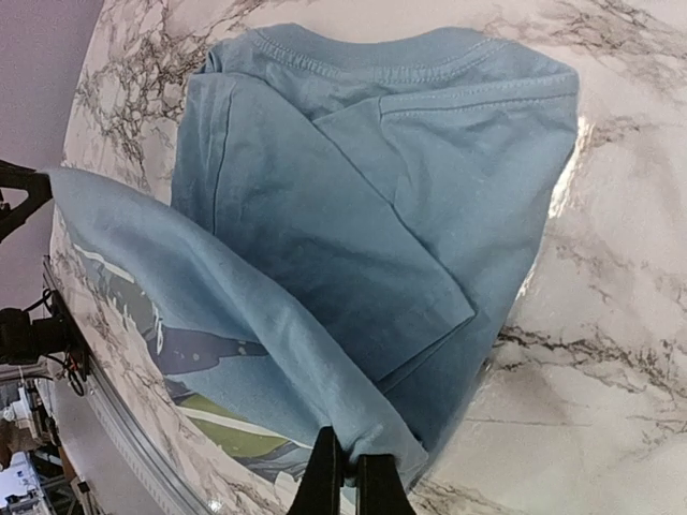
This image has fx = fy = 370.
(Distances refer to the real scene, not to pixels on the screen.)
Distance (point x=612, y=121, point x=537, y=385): 126 millimetres
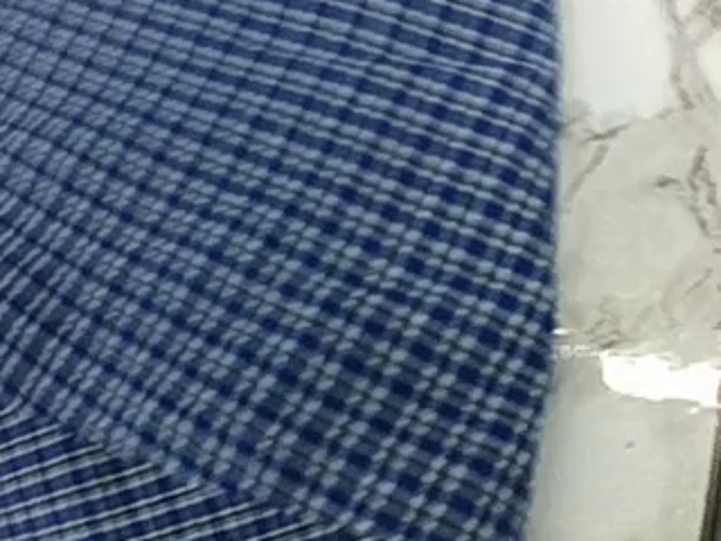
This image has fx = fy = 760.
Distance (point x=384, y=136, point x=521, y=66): 31 millimetres
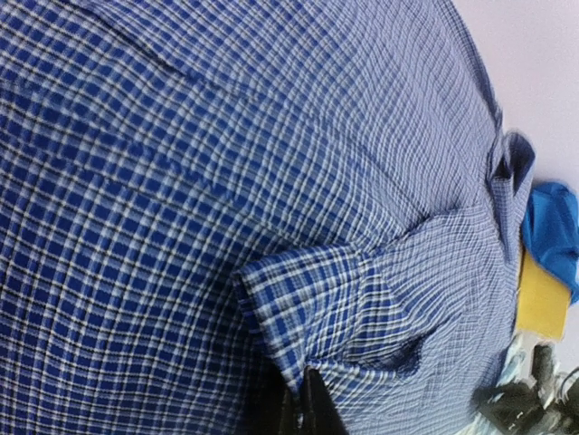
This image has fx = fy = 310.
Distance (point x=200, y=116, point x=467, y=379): 365 millimetres
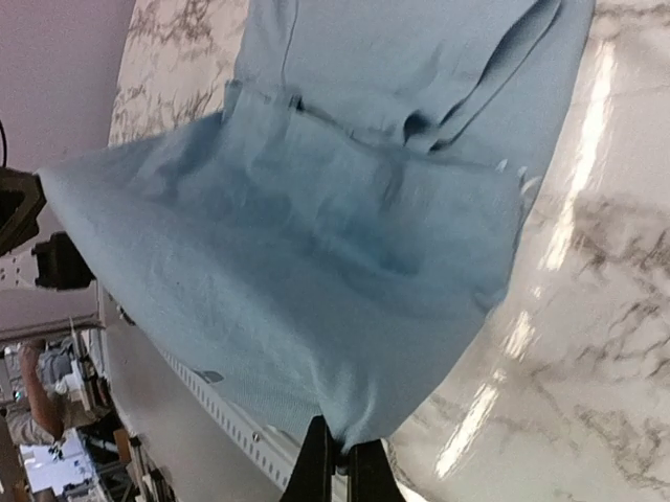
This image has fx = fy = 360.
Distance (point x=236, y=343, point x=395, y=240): 96 millimetres
